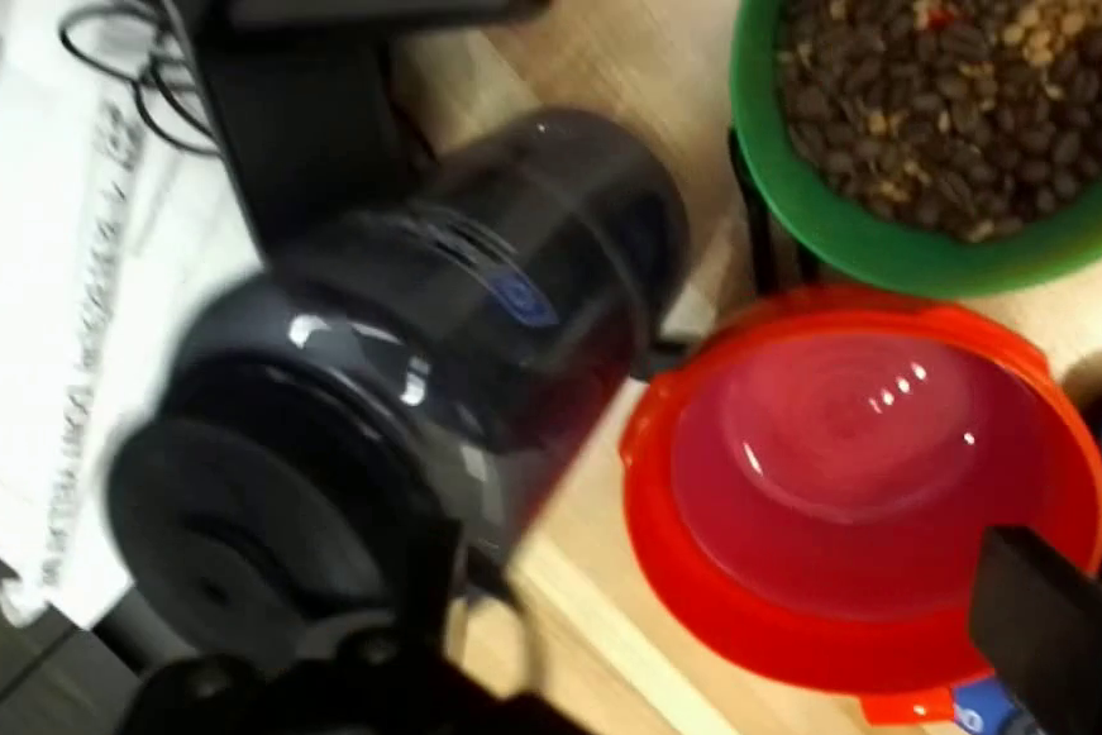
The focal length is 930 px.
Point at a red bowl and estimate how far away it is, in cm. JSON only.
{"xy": [853, 555], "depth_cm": 34.7}
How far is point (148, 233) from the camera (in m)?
0.37
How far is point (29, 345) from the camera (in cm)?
41.6
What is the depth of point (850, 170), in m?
0.27
